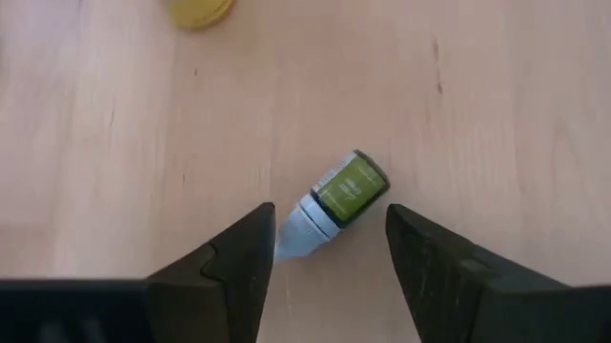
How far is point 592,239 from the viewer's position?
106 millimetres

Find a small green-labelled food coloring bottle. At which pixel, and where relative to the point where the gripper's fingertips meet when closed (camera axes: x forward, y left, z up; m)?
[343, 193], offset (-0.011, -0.001, 0.011)

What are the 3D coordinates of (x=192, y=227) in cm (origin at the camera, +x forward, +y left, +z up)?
(12.8, 4.7, -2.3)

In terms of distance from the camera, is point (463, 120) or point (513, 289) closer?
point (513, 289)

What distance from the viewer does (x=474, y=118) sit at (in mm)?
118

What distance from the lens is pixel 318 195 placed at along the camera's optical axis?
0.329 ft

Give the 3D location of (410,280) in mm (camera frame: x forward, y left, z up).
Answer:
(95, -32, -34)

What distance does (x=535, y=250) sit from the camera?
10.8cm

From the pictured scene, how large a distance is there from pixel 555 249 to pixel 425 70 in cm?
7.9

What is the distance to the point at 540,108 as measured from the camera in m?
0.115

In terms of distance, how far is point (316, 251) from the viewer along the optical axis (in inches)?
4.68

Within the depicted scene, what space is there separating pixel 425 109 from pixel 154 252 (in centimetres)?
12.4

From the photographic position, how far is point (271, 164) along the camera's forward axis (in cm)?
12.7

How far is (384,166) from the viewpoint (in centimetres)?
12.0

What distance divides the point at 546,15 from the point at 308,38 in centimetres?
9.3

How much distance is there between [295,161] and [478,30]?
0.293 ft

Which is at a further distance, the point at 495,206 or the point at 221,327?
the point at 495,206

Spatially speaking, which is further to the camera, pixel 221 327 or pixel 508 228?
pixel 508 228
